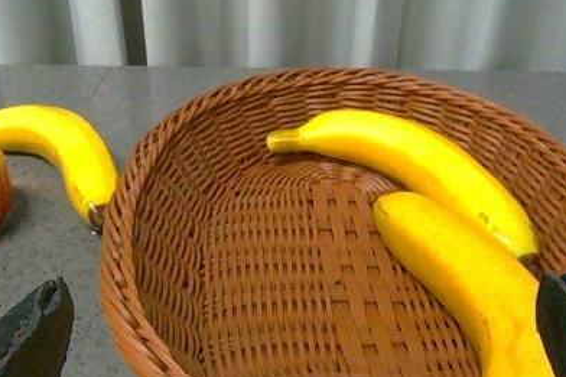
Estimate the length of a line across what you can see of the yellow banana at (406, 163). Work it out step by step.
True size ≈ 15.9 cm
Edge pixels: (308, 121), (527, 215)
Size in pixels = √((527 − 308)² + (215 − 121)²) = 238 px
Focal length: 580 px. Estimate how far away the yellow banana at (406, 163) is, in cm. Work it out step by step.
Depth = focal length × true size / size in pixels = 580 × 15.9 / 238 = 38.7 cm
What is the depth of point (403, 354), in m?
0.274
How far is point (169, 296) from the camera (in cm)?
28.2
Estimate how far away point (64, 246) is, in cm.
36.3
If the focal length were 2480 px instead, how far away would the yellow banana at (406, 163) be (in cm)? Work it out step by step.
Depth = focal length × true size / size in pixels = 2480 × 15.9 / 238 = 165.7 cm
